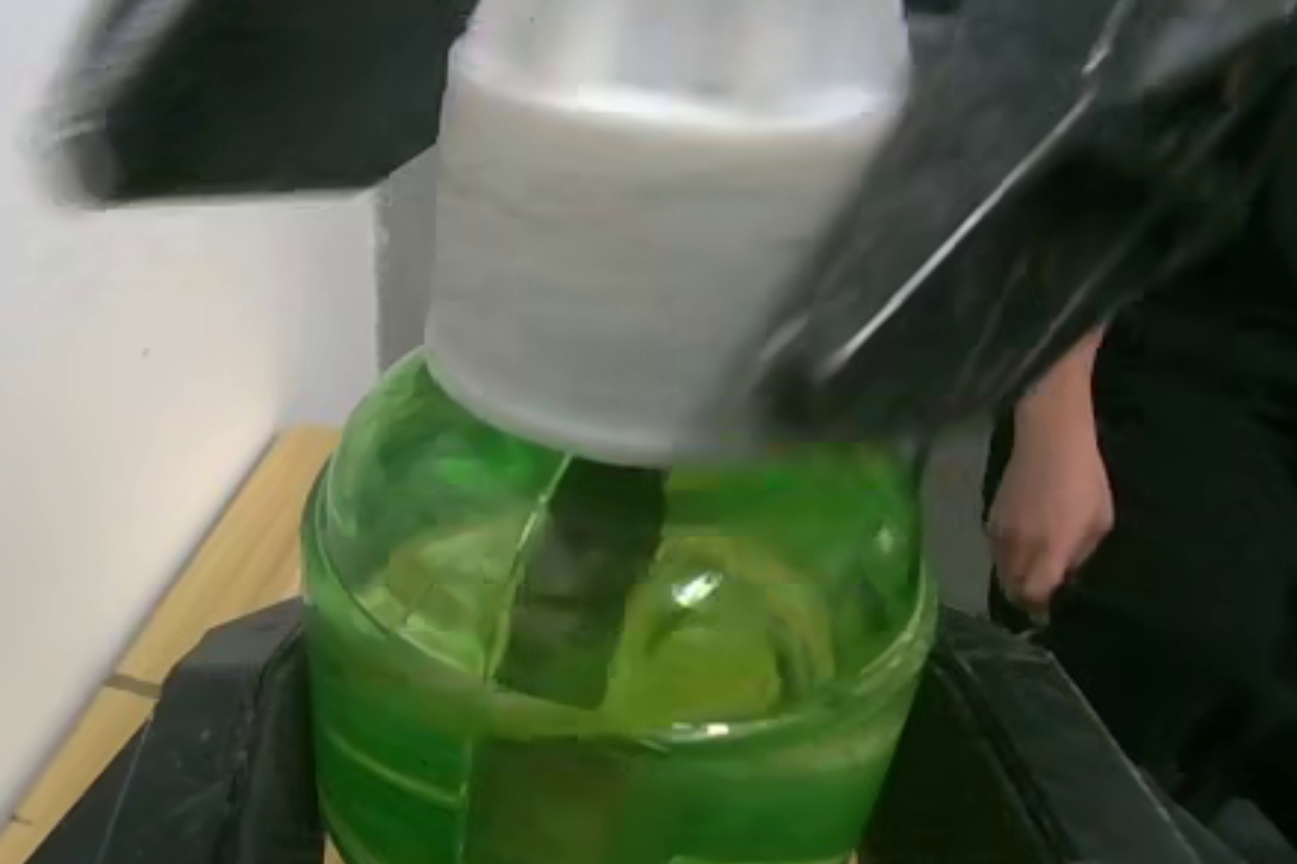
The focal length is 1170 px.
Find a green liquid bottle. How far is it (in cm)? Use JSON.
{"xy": [605, 830], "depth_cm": 6.9}
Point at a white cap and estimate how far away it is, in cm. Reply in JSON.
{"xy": [682, 57], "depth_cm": 5.2}
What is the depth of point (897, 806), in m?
0.077
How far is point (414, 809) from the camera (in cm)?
7.2
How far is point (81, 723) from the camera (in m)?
0.428
